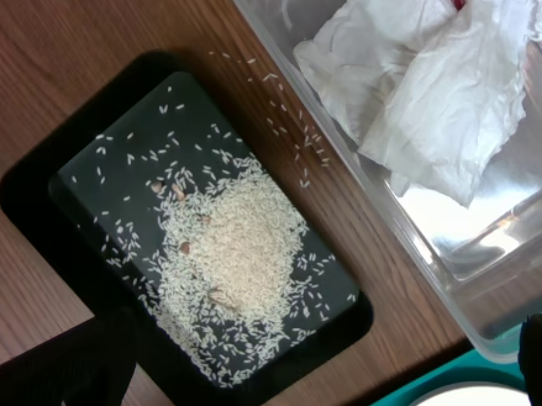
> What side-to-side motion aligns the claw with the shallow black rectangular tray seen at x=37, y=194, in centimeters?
Left: 24.7 centimeters
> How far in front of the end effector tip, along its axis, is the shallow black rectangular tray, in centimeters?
22.7 centimeters
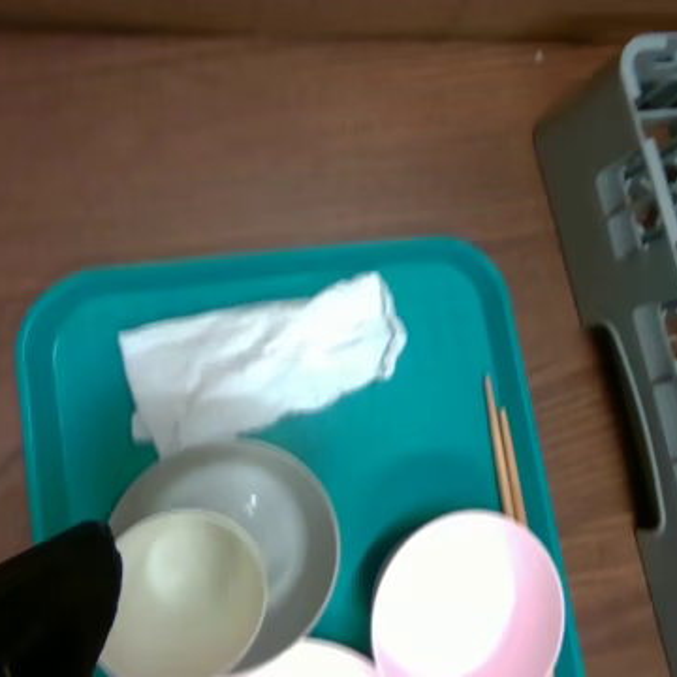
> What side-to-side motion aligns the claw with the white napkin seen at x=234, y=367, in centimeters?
Left: 10.8 centimeters
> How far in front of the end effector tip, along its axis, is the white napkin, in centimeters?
25.0 centimeters
